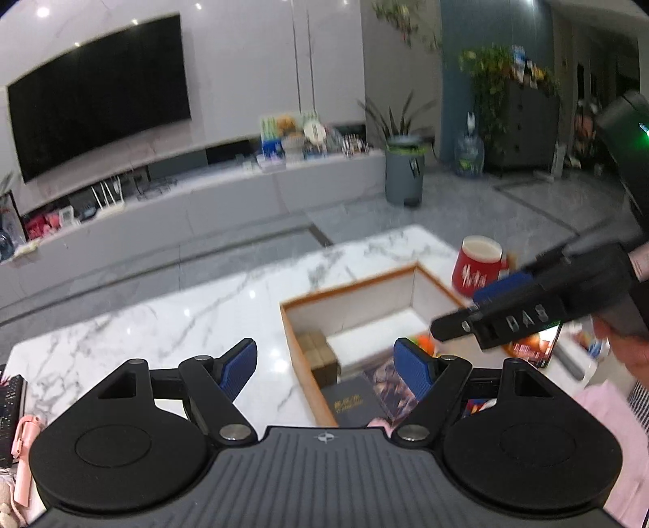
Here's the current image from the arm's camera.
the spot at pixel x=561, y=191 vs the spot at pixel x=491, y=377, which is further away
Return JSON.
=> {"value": "spot at pixel x=561, y=191"}
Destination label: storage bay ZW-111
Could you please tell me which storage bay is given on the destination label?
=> The destination label gives storage bay ZW-111.
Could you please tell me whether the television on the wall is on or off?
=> It looks off.
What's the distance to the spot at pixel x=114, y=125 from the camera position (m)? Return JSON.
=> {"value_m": 1.3}
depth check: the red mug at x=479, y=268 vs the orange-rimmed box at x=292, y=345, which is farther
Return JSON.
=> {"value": "red mug"}
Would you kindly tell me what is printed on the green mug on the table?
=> The mug on the table is red rather than green, and its print is too hard to read.
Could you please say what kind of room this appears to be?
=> A living room.
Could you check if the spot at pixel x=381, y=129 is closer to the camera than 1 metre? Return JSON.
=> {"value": false}
